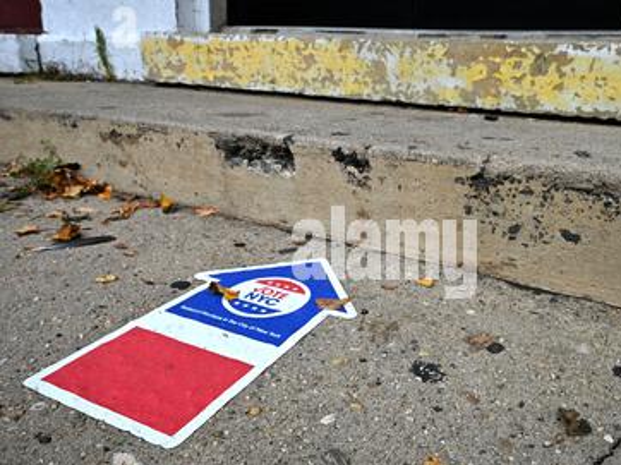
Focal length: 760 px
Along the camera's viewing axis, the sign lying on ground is 1054 millimetres out.
